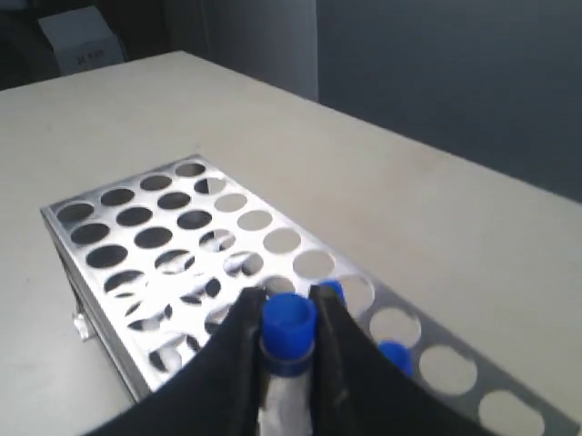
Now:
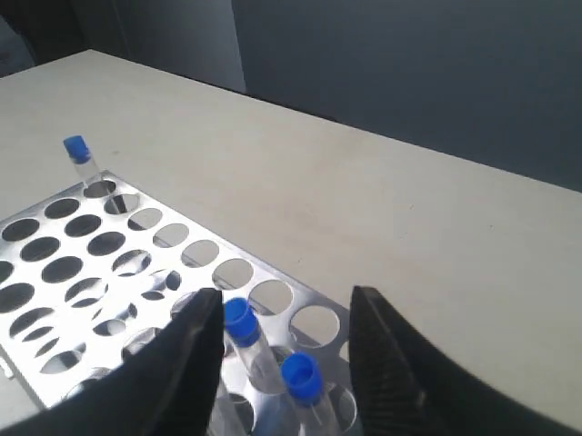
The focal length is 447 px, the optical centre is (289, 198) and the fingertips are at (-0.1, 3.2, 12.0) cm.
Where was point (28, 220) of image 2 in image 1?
[125, 189]
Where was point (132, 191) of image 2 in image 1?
[220, 175]
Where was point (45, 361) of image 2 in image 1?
[134, 319]
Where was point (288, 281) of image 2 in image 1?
[368, 278]
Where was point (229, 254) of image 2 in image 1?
[310, 246]
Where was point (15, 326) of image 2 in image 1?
[109, 283]
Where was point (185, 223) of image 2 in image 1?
[269, 211]
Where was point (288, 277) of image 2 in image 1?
[368, 275]
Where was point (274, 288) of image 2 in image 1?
[355, 282]
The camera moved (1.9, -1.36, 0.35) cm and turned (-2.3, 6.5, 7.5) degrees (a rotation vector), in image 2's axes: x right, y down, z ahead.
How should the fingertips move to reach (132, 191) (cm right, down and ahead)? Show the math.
In image 1: (220, 175)
Lens distortion: small
Without the rotation = (220, 175) rotated by (2.3, -6.5, -7.5) degrees = (163, 169)
Parallax in x = 163 - 132 = 31 px
Pixels from centre = 163 - 289 = -126 px
Depth = (focal length * move right - pixels from centre * move ahead) / parallax = (447 * 1.9 - (-126) * 0.35) / 31 = (849.3 - (-44.1)) / 31 = 893.4 / 31 = 28.8 cm
Right of the camera = (x - centre x) * depth / focal length = (132 - 289) * 28.8 / 447 = -10.1 cm
Down from the camera = (y - centre y) * depth / focal length = (191 - 198) * 28.8 / 447 = -0.5 cm
Offset = (right, down, depth) - fingertips = (-10.1, -0.5, 28.8) - (-0.1, 3.2, 12.0) = (-10.0, -3.7, 16.8) cm
Between the fingers? no
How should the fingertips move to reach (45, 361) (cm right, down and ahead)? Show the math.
In image 1: (134, 319)
Lens distortion: small
Without the rotation = (134, 319) rotated by (2.3, -6.5, -7.5) degrees = (94, 328)
Parallax in x = 94 - 45 = 49 px
Pixels from centre = 94 - 289 = -195 px
Depth = (focal length * move right - pixels from centre * move ahead) / parallax = (447 * 1.9 - (-195) * 0.35) / 49 = (849.3 - (-68.25)) / 49 = 917.55 / 49 = 18.7 cm
Right of the camera = (x - centre x) * depth / focal length = (45 - 289) * 18.7 / 447 = -10.2 cm
Down from the camera = (y - centre y) * depth / focal length = (361 - 198) * 18.7 / 447 = 6.8 cm
Offset = (right, down, depth) - fingertips = (-10.2, 6.8, 18.7) - (-0.1, 3.2, 12.0) = (-10.1, 3.6, 6.7) cm
Between the fingers? no
